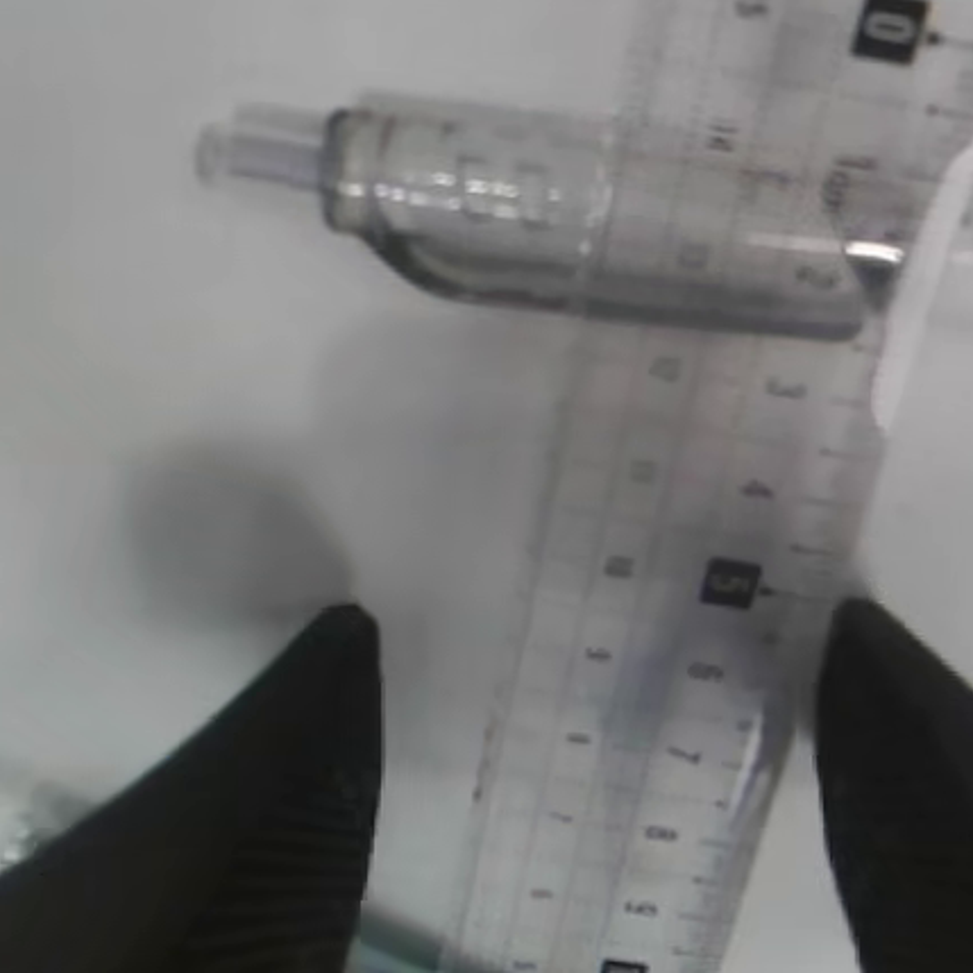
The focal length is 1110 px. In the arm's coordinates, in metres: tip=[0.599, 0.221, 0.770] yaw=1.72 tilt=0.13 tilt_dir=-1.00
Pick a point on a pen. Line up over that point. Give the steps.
Pen: pixel (534, 227)
Going straight down, the gripper lands at: (601, 687)
Error right in the picture: about -0.005 m
Error up in the picture: about 0.052 m
Picture right, in the arm's axes = (cos(yaw), sin(yaw)) = (cos(1.72), sin(1.72)) = (-0.149, 0.989)
Picture up, in the arm's axes = (-sin(yaw), cos(yaw)) = (-0.989, -0.149)
Move = error right * picture right + error up * picture up = -0.005 * (-0.149, 0.989) + 0.052 * (-0.989, -0.149) = (-0.051, -0.013) m
Target = tip + move = (0.599, 0.221) + (-0.051, -0.013) = (0.548, 0.208) m
Length of the move = sqrt((-0.051)^2 + (-0.013)^2) = 0.053 m
Lined up before moving (within 0.02 m)? 0.053 >= 0.02, so no
